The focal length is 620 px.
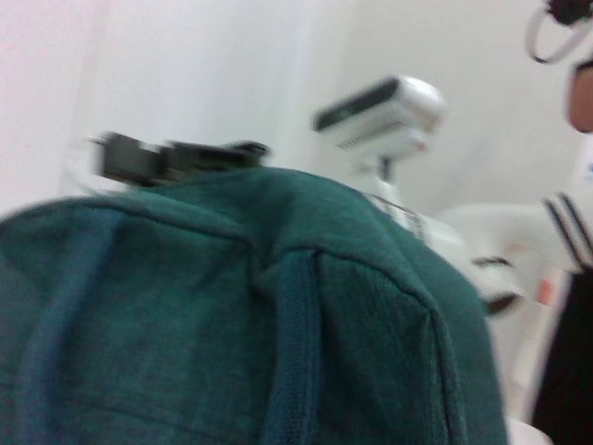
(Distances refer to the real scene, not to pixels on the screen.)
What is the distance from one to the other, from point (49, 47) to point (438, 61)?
0.93 meters

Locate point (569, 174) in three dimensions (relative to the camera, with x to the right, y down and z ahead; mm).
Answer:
(561, -98, 1295)

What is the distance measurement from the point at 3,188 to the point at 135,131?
0.20 m

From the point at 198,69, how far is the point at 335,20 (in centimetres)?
54.6

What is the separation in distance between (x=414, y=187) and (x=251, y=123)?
0.46m

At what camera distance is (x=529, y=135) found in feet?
4.24

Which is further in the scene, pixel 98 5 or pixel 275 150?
pixel 275 150

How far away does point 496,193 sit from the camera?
132.1 cm

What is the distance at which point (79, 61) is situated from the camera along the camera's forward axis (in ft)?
1.96

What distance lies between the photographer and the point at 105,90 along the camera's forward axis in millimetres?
650

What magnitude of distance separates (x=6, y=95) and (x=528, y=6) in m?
1.08

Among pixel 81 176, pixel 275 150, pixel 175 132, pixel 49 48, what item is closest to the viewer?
pixel 49 48

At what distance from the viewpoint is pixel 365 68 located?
1331 mm

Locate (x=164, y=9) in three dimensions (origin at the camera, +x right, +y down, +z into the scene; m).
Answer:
(-0.149, -0.240, 0.702)

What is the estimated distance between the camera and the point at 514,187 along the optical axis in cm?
131.5

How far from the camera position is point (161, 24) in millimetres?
705

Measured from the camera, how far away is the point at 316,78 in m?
1.27

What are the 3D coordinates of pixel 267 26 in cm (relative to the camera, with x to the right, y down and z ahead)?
(-4.6, -30.6, 97.4)

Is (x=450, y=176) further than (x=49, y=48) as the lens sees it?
Yes

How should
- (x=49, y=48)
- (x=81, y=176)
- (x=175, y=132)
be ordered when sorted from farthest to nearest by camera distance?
(x=175, y=132)
(x=81, y=176)
(x=49, y=48)

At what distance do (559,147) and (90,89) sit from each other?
3.298ft

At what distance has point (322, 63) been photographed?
4.195 feet

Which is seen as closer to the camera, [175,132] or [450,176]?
[175,132]
